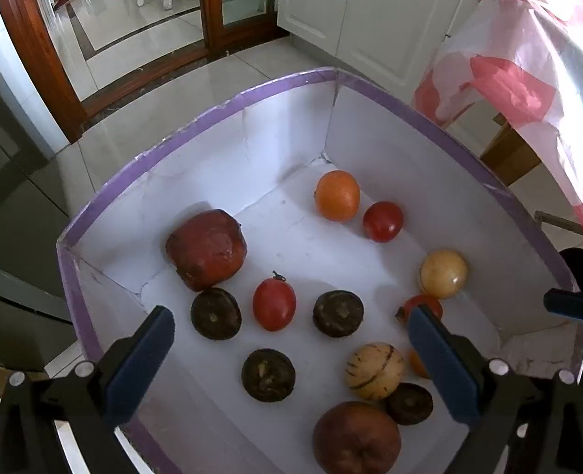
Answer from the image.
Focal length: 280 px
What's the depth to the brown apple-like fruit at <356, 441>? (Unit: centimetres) 14
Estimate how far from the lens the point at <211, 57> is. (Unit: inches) 44
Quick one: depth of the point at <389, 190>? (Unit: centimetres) 25
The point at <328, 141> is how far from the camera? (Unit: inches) 11
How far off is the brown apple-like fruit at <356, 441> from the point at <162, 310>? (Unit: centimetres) 14
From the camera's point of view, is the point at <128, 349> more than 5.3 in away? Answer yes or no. no
